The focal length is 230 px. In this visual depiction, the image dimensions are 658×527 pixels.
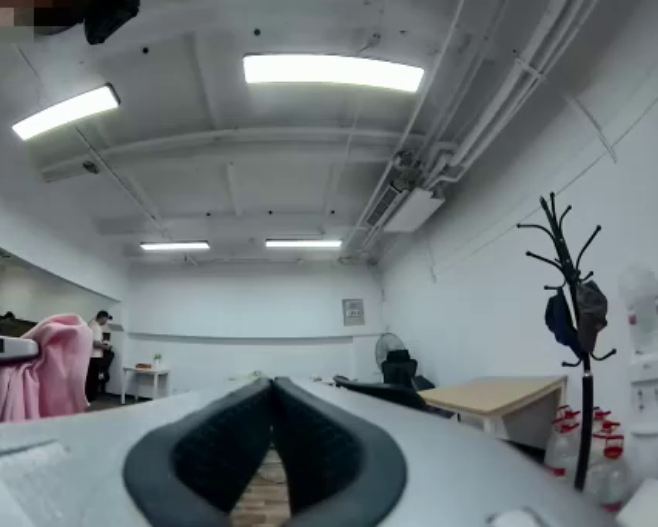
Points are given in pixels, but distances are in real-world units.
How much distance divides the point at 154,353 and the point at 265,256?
3.38 metres

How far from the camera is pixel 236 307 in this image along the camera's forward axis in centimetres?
467.6

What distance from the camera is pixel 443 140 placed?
2.51m

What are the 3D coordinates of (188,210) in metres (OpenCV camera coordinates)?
(-2.480, -0.976, 3.604)

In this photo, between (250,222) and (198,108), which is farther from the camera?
(250,222)

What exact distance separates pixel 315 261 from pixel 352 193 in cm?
208.1

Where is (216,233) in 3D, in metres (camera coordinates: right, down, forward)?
(-2.096, -0.576, 3.997)

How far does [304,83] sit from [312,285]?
3965 millimetres

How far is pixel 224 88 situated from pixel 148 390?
5.82 meters

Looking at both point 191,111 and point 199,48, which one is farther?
point 191,111

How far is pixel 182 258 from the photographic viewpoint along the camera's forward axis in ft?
15.07

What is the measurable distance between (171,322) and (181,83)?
454.7 centimetres

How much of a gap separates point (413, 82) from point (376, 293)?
4559mm

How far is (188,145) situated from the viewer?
2.41m

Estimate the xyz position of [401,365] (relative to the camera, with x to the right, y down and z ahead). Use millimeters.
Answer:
(1100, 1485, 3315)

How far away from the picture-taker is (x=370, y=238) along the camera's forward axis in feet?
14.93

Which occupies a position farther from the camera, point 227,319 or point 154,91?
point 227,319

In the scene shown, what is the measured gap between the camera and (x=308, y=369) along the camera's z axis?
465.0 cm

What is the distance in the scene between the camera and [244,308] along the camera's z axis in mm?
4707

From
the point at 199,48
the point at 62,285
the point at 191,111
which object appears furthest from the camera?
the point at 62,285

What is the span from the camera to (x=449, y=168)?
252.5 cm

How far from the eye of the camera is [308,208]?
13.400 feet

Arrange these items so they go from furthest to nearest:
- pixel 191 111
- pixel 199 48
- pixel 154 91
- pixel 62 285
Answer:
pixel 62 285
pixel 191 111
pixel 154 91
pixel 199 48
